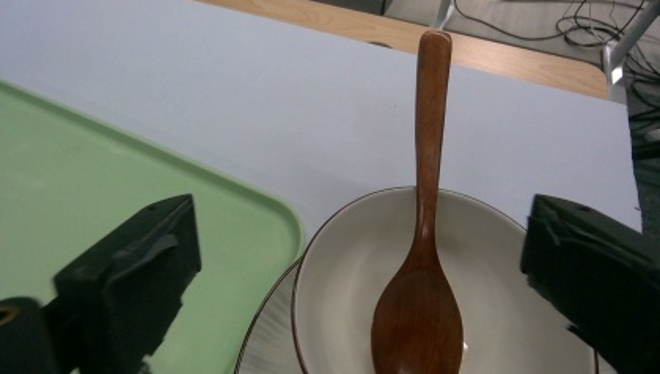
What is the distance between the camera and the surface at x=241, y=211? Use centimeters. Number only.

24.0

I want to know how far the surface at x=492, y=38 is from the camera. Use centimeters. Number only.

152.4

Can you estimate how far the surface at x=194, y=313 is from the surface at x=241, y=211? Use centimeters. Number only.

7.3

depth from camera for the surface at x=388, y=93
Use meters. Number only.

0.322

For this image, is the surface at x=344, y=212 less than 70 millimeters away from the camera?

no

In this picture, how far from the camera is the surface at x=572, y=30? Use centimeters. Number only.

159.5

